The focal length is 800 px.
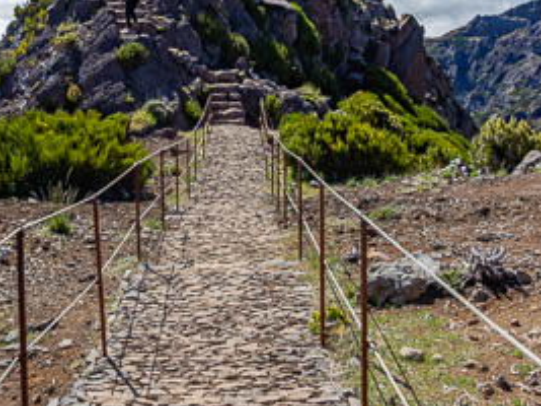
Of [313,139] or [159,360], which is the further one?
[313,139]

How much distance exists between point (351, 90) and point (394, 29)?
37.3ft

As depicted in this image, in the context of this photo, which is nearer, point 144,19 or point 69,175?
point 69,175

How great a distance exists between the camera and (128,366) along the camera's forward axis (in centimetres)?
700

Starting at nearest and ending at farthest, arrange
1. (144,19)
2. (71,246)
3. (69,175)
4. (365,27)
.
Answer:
(71,246)
(69,175)
(144,19)
(365,27)

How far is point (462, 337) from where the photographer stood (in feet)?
24.8

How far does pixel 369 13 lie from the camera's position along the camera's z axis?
179 ft

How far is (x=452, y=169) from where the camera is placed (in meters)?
17.2

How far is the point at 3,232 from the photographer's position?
1204 cm

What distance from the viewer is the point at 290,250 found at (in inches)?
439

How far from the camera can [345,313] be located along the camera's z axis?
8.36 meters

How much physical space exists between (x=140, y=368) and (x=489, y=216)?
7.06 metres

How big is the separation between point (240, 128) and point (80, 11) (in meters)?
12.7

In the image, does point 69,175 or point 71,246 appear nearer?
point 71,246

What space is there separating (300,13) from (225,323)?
37463mm

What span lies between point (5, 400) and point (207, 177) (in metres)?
11.4

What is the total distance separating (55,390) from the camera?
674 centimetres

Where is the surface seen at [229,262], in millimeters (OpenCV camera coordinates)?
(-545, 779, 10640)

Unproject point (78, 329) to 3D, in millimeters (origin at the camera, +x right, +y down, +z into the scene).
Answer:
(-2002, 1307, 8306)

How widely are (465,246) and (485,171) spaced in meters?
7.65

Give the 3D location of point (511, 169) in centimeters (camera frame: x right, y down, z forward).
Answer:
(520, -75, 1770)

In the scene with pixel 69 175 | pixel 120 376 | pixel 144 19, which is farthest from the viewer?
pixel 144 19

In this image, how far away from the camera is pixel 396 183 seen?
16.5 meters
